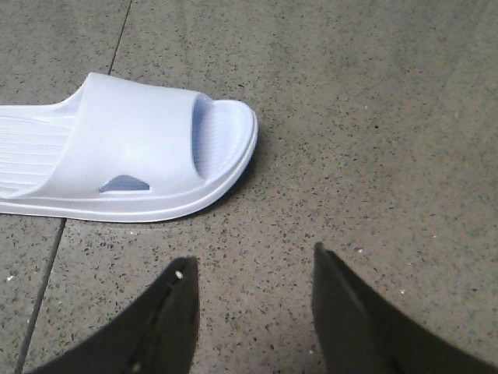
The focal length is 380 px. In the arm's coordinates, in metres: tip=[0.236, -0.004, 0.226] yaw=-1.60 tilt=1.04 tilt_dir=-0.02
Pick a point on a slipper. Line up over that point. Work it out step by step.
Slipper: pixel (127, 151)
Going straight down, the gripper lands: below the image
Offset right in the image ≈ -0.082 m
Offset up in the image ≈ 0.120 m
Image right, in the arm's axes = (cos(yaw), sin(yaw)) = (cos(-1.60), sin(-1.60)) = (-0.029, -1.000)
Image up, in the arm's axes = (-sin(yaw), cos(yaw)) = (1.000, -0.029)
Move = offset right × image right + offset up × image up = -0.082 × (-0.029, -1.000) + 0.120 × (1.000, -0.029) = (0.122, 0.079) m
Target = tip + move = (0.236, -0.004) + (0.122, 0.079) = (0.358, 0.075) m
Distance to move = √(0.122² + 0.079²) = 0.145 m
Lined up before moving (within 0.02 m)? 0.145 ≥ 0.02, so no
